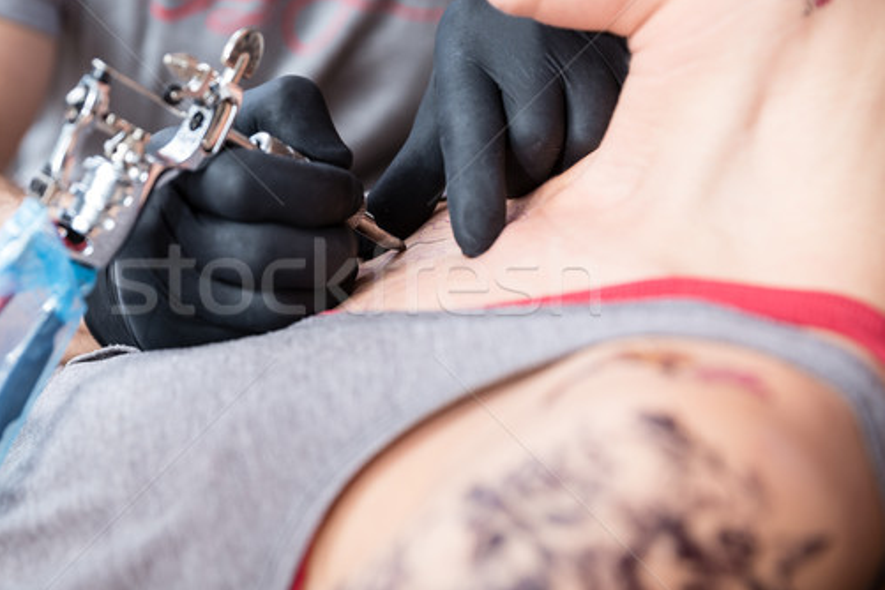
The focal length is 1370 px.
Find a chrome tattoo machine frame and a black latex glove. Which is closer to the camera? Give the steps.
Chrome tattoo machine frame: at (136, 170), depth ≈ 46.4 cm
Black latex glove: at (239, 235), depth ≈ 51.2 cm
Depths: 46.4 < 51.2
Answer: chrome tattoo machine frame
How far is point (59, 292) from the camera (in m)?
0.467
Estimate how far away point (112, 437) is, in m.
0.457
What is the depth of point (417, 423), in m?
0.421
